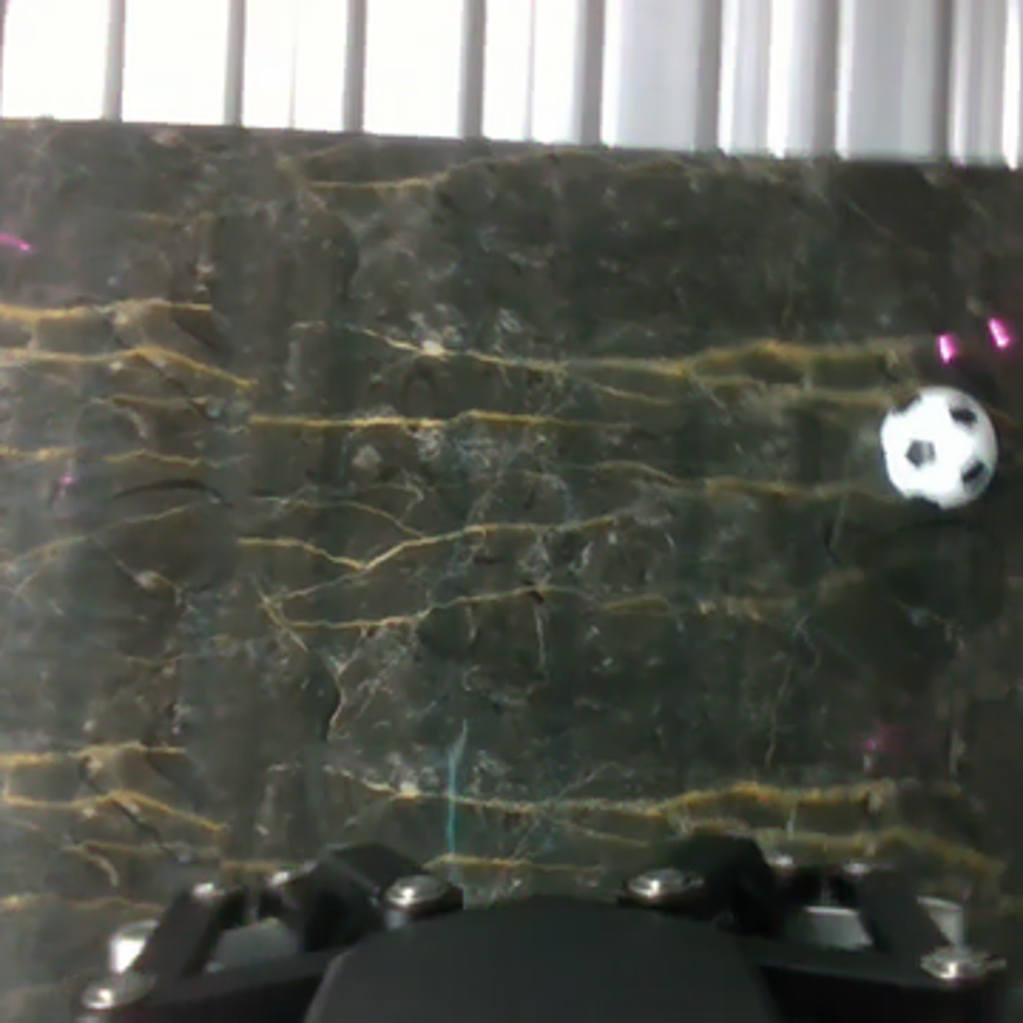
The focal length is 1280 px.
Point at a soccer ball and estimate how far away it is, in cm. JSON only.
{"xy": [936, 430], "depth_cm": 40.1}
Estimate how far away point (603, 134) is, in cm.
43.3
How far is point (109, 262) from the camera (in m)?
0.425
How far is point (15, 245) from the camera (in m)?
0.424
